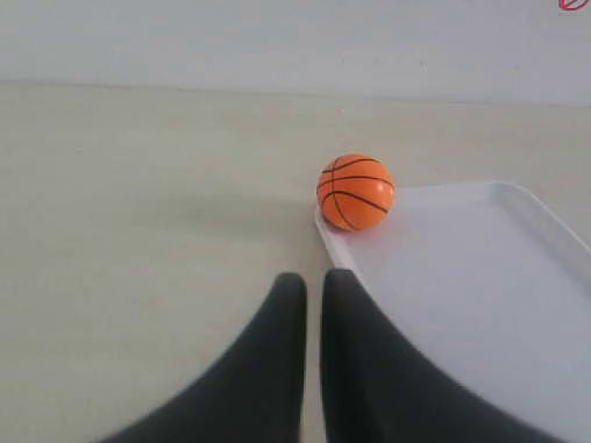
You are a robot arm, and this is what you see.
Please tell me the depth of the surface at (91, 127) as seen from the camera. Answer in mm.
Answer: The surface at (91, 127) is at a depth of 594 mm.
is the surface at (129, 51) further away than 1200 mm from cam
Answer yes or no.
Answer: No.
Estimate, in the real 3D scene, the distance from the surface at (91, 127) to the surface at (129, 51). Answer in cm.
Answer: Measured in 3D, the distance from the surface at (91, 127) to the surface at (129, 51) is 10.8 cm.
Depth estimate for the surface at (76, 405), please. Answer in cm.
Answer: The surface at (76, 405) is at a depth of 32.2 cm.
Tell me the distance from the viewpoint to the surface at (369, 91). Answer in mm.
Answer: The z-distance from the camera to the surface at (369, 91) is 660 mm.
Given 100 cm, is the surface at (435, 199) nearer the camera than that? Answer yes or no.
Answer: Yes.
